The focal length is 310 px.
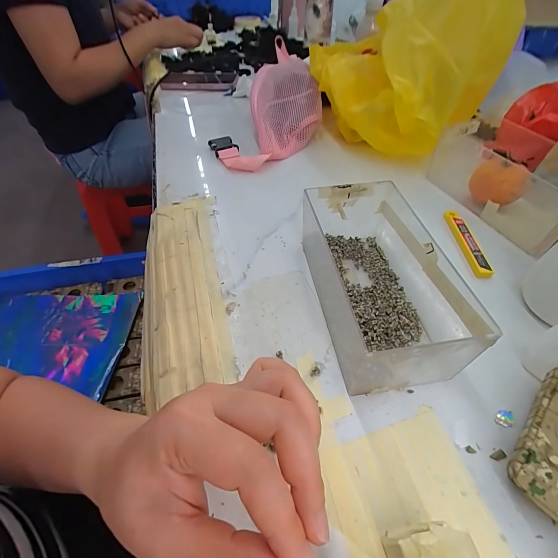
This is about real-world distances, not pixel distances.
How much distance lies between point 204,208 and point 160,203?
62 mm

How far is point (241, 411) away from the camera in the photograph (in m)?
0.14

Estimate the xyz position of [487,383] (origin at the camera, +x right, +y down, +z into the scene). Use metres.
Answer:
(0.165, 0.083, 0.246)

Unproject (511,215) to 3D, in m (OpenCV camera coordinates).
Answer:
(0.261, -0.071, 0.350)

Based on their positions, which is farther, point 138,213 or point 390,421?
point 138,213

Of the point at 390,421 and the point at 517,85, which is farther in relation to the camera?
the point at 517,85

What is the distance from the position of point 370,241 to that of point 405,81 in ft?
0.70

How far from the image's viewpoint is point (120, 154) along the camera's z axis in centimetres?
84.2

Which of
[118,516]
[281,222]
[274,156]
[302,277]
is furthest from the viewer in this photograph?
[274,156]

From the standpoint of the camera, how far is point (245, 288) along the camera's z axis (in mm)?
309

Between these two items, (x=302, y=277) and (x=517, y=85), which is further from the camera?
(x=517, y=85)

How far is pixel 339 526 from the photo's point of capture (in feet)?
0.61

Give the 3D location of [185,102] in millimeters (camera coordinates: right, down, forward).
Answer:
(-203, -383, 673)

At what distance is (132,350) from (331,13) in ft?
3.17

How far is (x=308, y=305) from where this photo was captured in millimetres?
294

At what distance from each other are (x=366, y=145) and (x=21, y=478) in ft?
1.85

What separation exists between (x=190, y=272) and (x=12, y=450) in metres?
0.19

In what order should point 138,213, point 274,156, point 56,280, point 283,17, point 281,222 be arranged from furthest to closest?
point 138,213
point 283,17
point 56,280
point 274,156
point 281,222

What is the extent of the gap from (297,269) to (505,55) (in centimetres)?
42.4

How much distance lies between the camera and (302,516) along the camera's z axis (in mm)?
122

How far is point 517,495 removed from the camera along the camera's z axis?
7.76 inches

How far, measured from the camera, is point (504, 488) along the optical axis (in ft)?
0.66

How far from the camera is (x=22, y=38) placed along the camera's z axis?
62.5 cm
